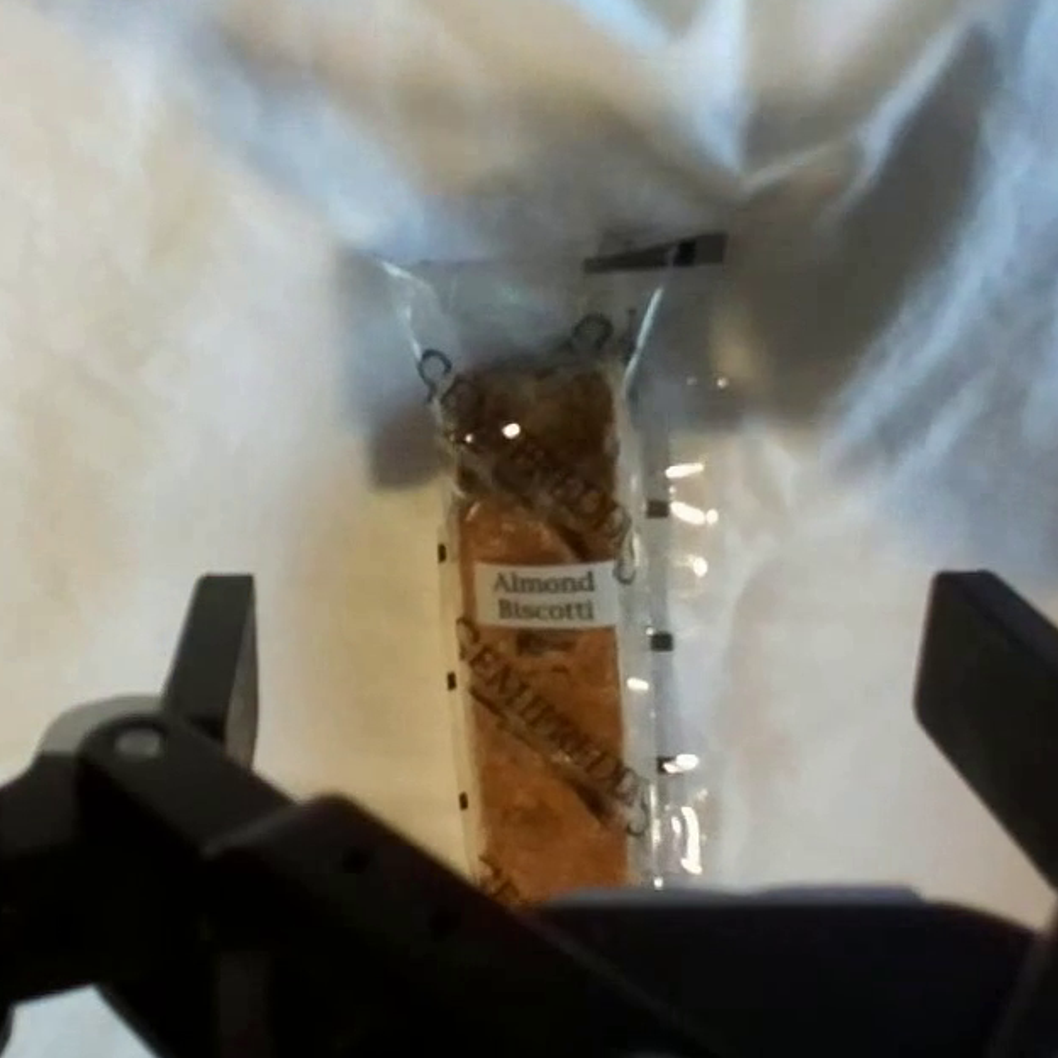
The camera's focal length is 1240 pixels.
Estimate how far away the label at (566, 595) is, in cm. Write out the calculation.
Physical span: about 2.1 cm
Endpoints: (475, 595), (619, 595)
Span in pixels = 619 - 475 = 144 px
Distance from the camera = focal length * physical span / span in pixels = 1240 * 2.1 / 144 = 18.1 cm
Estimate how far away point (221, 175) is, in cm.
17.6
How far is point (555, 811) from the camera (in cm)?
19.3
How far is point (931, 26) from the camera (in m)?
0.152
